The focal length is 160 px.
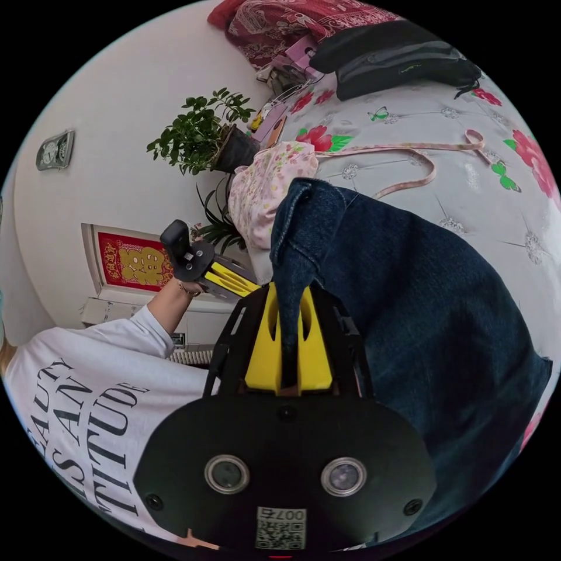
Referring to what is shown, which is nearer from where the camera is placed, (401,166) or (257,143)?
(401,166)

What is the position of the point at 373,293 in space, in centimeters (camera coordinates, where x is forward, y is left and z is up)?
(15.5, -9.5, -0.7)

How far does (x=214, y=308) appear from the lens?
2.092 metres

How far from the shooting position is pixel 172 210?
1.002 metres

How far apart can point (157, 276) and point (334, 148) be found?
1922 mm

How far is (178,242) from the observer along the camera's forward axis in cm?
20.0

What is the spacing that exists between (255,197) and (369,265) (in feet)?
0.996

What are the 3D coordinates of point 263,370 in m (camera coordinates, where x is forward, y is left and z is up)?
(0.064, 0.008, -0.035)

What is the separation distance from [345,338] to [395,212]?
0.487ft

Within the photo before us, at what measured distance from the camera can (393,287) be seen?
0.137m

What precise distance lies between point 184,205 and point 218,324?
1522 millimetres

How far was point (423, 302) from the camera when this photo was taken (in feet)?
0.364

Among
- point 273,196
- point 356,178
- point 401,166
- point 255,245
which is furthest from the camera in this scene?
point 255,245

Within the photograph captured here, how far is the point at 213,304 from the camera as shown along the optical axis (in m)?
2.115

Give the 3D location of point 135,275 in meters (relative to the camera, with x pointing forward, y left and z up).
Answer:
(1.353, 1.591, 0.115)

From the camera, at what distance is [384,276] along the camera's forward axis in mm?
146

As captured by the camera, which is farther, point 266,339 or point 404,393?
point 404,393

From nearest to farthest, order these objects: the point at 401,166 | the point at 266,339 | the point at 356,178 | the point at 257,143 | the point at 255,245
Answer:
the point at 266,339 → the point at 401,166 → the point at 356,178 → the point at 255,245 → the point at 257,143

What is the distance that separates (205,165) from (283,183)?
0.438 meters

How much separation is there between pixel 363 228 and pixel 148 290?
2.164m

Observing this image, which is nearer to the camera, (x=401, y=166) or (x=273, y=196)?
(x=401, y=166)

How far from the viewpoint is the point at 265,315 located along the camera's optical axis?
90 millimetres

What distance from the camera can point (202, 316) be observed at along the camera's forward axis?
1977 millimetres
